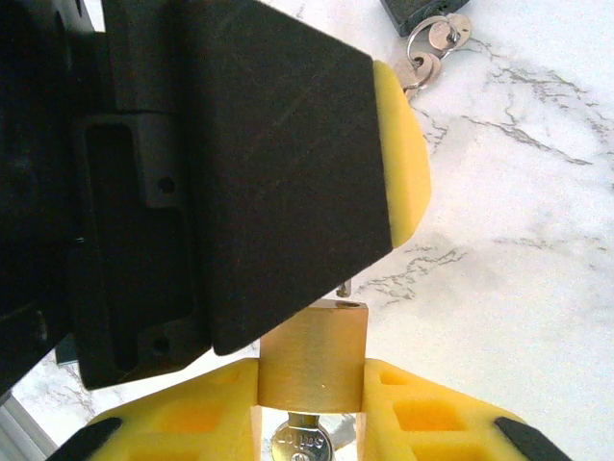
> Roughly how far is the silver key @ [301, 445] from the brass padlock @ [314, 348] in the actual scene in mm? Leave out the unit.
26
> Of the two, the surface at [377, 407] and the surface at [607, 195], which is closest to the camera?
surface at [377, 407]
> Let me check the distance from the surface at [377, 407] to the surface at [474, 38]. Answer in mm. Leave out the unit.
153
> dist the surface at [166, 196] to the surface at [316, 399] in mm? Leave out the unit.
54
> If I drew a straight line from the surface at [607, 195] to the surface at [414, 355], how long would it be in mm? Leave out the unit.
86
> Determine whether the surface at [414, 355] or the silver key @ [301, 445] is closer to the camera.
silver key @ [301, 445]
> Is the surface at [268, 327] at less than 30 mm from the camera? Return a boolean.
False
